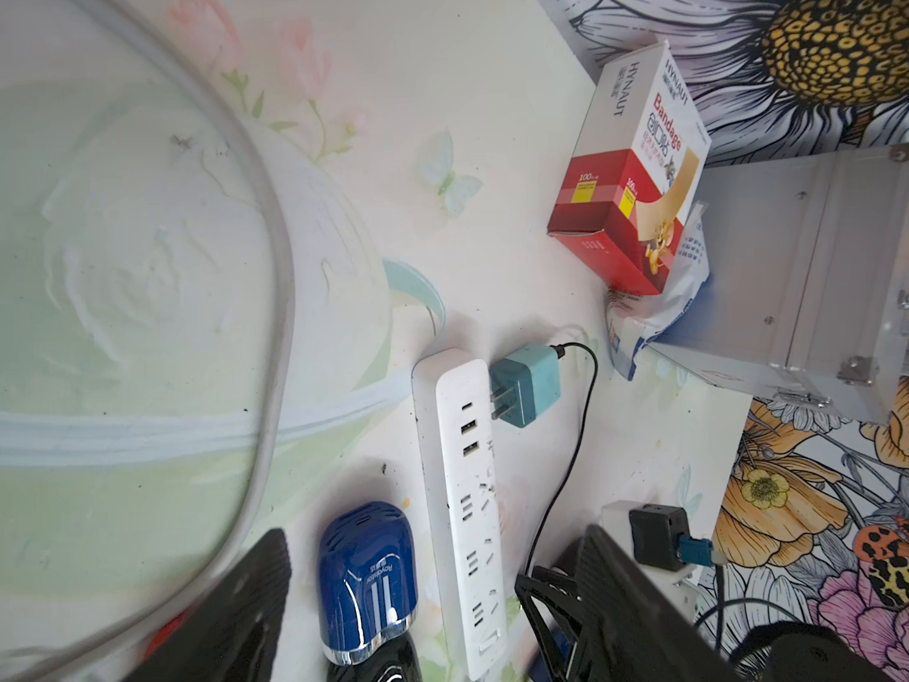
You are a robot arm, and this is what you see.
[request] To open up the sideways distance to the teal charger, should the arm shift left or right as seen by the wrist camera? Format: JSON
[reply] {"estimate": "left"}
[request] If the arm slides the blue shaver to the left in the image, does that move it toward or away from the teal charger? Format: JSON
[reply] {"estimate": "away from"}
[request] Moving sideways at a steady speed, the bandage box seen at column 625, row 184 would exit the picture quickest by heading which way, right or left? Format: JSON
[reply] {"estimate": "right"}
